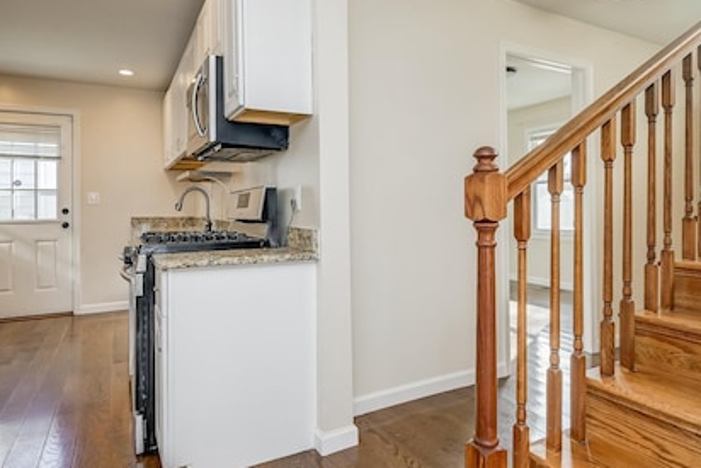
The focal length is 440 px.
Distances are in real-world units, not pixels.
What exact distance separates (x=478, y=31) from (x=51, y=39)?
10.4 ft

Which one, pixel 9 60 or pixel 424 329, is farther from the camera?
pixel 9 60

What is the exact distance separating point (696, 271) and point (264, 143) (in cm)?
189

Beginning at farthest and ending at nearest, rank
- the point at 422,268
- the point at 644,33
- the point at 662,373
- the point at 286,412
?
the point at 644,33 > the point at 422,268 > the point at 286,412 > the point at 662,373

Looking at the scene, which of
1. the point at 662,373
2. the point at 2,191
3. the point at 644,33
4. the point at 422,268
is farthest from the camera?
the point at 2,191

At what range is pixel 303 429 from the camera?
79.3 inches

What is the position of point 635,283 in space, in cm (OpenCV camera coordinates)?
(222, 37, 346)

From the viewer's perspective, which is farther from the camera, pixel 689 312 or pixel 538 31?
pixel 538 31

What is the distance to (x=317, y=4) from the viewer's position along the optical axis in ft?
6.21

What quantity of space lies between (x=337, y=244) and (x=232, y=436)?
2.91ft

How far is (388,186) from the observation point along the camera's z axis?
236 centimetres

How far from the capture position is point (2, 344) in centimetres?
359

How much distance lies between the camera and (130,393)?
8.62 feet

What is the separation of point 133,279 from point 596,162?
3.10m

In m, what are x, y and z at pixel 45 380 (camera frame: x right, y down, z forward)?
(-1.89, 0.89, 2.86)

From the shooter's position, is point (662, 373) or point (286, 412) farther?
point (286, 412)

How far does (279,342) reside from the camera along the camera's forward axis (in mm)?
1943

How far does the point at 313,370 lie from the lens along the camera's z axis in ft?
6.63

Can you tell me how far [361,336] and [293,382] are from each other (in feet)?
1.53

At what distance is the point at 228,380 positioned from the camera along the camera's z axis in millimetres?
1844

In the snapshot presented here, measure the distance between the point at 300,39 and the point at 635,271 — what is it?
121 inches

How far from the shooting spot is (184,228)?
4.90 metres

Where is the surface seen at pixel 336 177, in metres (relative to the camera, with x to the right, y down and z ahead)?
(-0.06, -0.25, 1.95)
